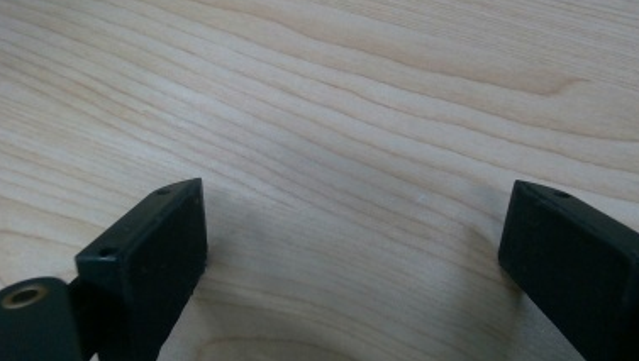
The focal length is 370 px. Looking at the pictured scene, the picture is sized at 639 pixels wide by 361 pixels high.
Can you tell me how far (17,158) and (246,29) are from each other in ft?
0.300

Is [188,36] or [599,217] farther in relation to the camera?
[188,36]

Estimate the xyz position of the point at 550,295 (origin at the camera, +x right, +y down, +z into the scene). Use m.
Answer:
(0.048, 0.024, 0.076)

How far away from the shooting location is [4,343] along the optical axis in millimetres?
49

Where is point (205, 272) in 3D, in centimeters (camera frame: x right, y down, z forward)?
(-3.2, 2.6, 10.3)

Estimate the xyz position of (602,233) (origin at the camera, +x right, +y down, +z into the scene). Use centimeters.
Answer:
(5.1, 0.9, 6.6)

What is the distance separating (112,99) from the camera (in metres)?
0.130

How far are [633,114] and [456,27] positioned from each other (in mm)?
68

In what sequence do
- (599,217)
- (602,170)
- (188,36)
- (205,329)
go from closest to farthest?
(599,217), (205,329), (602,170), (188,36)

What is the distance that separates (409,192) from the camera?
0.374 ft

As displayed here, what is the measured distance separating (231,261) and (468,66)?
0.109 m

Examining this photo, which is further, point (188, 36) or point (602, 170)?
point (188, 36)

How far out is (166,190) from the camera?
85 mm

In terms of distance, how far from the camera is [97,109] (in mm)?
128

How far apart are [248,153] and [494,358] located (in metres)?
0.091

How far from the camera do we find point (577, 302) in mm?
70

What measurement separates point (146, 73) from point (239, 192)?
6.2cm

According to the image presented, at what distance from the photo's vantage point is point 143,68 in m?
0.136

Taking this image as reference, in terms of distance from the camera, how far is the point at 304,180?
11.6 cm

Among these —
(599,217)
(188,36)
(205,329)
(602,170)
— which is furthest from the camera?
(188,36)

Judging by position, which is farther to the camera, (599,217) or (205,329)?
(205,329)

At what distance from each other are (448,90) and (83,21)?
14.6cm

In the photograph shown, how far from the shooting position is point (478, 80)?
0.440 ft
